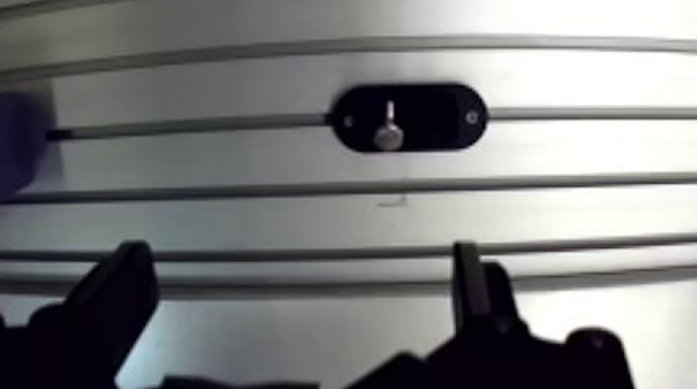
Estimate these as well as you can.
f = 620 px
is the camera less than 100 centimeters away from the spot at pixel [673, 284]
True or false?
true
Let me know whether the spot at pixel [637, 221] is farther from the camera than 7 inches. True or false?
true
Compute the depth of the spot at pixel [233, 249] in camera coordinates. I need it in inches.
18.1 inches
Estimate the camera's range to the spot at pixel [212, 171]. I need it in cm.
44.5 centimeters
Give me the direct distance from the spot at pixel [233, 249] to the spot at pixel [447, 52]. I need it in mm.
212 millimeters
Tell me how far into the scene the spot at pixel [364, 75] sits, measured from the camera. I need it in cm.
41.6 centimeters
